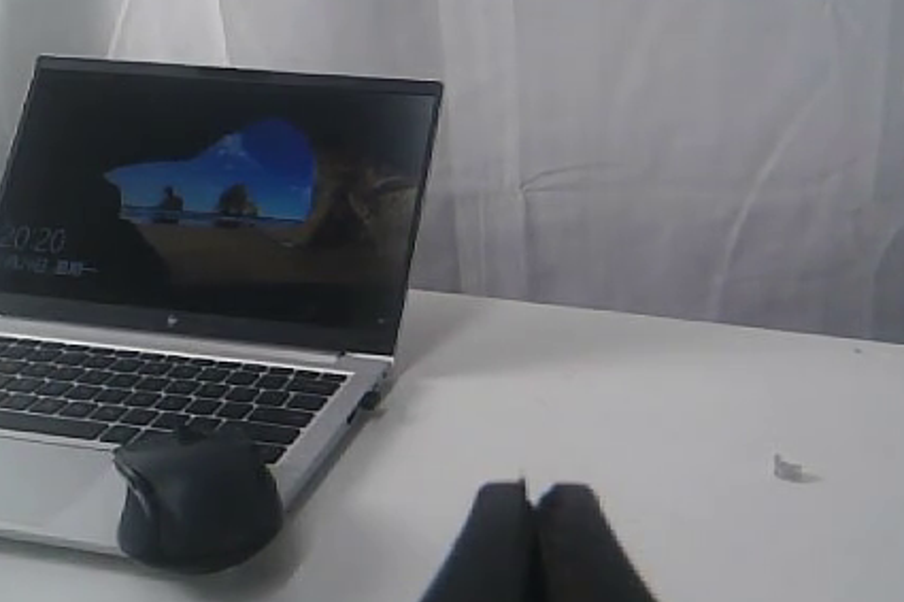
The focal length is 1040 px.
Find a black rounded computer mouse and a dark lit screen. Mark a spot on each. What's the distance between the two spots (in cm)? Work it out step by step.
Black rounded computer mouse: at (196, 496), depth ≈ 45.7 cm
Dark lit screen: at (162, 324), depth ≈ 67.9 cm
Difference in the image plane ≈ 11.2 cm
Depth difference = 67.9 − 45.7 = 22.2 cm
Total distance = √(difference in the image plane² + depth difference²) = √(11.2² + 22.2²) = 24.9 cm
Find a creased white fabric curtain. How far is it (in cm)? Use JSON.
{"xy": [805, 49], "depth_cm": 76.3}
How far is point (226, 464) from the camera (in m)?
0.471
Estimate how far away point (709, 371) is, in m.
0.683
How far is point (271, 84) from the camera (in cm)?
72.0
